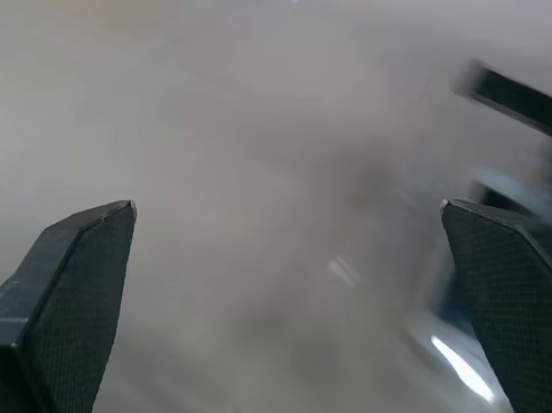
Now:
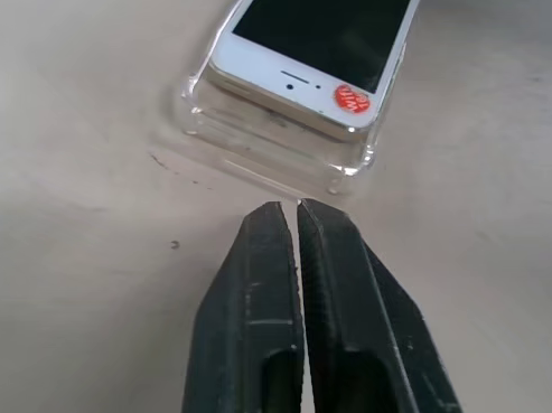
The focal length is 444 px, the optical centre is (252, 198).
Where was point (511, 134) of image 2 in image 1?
out of view
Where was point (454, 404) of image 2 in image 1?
on the gripper
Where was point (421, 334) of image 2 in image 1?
on the gripper
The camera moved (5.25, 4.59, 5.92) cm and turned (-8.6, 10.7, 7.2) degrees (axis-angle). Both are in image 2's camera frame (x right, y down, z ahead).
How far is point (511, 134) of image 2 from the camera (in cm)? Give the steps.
Same point in image 1: out of view, so can't triangulate
Estimated depth ≈ 15.3 cm
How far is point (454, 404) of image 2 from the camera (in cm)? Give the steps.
Same point in image 1: it moves with the camera, so can't triangulate
Estimated depth ≈ 5.3 cm
